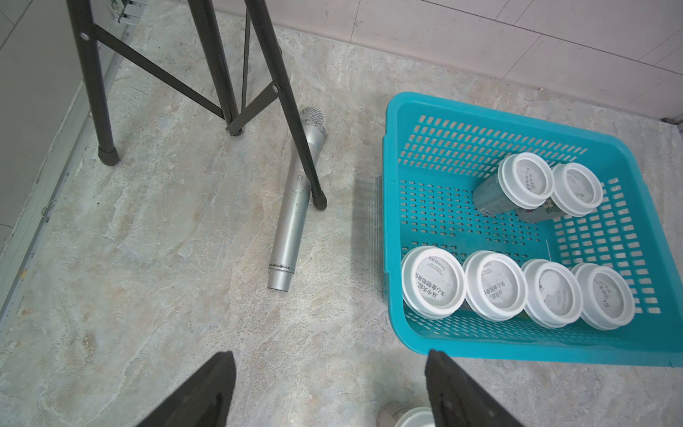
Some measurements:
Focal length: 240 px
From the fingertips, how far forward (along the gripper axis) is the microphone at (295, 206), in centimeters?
About 20.8 cm

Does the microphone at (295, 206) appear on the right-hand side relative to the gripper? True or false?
False

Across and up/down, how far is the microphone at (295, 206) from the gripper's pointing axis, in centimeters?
Left by 4.6 cm, then down by 2.9 cm

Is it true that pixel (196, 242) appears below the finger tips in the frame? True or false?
False

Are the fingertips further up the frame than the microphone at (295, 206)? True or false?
False

